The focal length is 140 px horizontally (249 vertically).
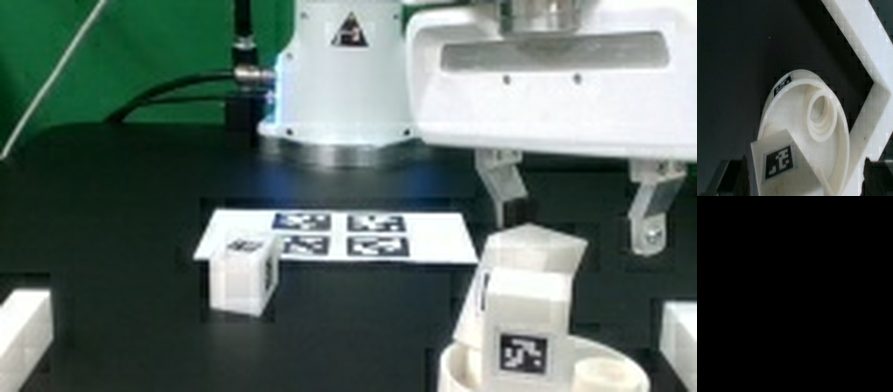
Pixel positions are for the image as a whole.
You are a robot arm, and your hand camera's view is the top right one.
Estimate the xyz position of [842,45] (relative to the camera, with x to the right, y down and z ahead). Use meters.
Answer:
(0.055, -0.034, 0.164)

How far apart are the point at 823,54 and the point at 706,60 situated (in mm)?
128

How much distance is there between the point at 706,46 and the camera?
0.145m

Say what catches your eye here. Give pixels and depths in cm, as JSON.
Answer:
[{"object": "seat", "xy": [798, 118], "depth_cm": 16.2}, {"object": "tagged leg", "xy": [783, 160], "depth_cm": 10.5}]

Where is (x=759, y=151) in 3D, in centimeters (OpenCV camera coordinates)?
(-3.2, 2.7, 12.0)

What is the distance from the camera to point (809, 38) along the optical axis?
15.7 cm

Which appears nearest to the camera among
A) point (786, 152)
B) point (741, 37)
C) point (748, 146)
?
point (786, 152)

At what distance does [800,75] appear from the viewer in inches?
5.66

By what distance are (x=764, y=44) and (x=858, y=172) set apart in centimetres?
13.4

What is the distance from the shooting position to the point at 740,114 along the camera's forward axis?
16.1 cm

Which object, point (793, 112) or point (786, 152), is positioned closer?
point (786, 152)

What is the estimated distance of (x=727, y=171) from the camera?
0.240 feet

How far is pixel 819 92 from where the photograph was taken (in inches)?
5.52

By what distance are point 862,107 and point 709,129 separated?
0.185m

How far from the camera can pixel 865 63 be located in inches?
6.20

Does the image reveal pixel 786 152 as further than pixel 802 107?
No

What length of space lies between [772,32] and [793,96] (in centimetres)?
4.6

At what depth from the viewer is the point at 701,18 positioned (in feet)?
0.459
